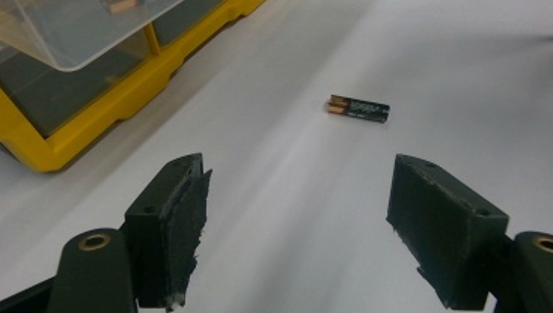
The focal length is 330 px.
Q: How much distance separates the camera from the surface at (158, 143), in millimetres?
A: ~263 millimetres.
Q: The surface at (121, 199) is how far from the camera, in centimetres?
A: ~23.1 centimetres.
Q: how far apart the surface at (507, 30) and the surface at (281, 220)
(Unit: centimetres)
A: ~34.5 centimetres.
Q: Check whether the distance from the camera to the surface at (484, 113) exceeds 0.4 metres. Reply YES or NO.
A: NO.
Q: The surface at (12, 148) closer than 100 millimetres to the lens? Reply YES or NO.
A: NO.
